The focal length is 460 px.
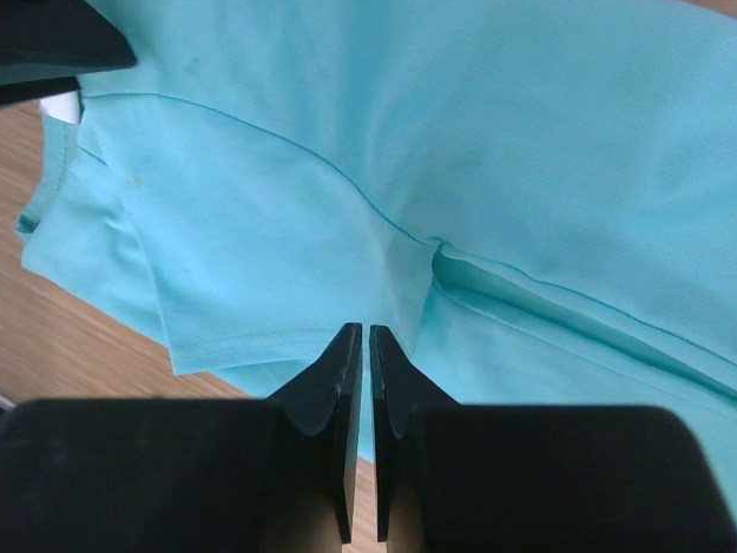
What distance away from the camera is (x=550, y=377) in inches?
7.73

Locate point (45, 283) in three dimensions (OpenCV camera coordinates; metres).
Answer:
(-0.200, 0.004, 0.284)

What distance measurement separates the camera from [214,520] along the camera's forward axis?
0.105ft

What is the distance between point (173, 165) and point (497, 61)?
0.145m

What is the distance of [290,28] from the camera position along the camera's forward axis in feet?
0.593

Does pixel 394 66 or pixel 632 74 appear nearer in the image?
pixel 632 74

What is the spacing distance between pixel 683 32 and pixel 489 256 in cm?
9.8

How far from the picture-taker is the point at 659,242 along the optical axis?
16.8 centimetres

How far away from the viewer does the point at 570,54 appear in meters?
0.161

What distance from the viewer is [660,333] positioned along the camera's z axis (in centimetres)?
17.7

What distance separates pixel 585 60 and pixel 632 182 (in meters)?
0.046

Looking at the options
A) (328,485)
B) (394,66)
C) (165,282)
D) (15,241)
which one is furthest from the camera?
(15,241)

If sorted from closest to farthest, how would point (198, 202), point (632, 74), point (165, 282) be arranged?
point (632, 74) < point (198, 202) < point (165, 282)

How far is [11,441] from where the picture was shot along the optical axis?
3.3cm

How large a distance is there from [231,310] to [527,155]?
15.2 centimetres

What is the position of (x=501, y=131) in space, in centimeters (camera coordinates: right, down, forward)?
(5.1, -5.5, 17.5)

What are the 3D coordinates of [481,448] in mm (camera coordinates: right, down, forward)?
(8, 12, 33)

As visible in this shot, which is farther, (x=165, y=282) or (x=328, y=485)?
(x=165, y=282)

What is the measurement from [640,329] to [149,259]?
8.94 inches

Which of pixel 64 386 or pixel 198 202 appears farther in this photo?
pixel 64 386

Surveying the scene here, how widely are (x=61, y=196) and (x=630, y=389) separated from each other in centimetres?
29.9

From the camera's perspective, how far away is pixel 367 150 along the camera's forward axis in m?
0.188

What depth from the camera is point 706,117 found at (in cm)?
15.3
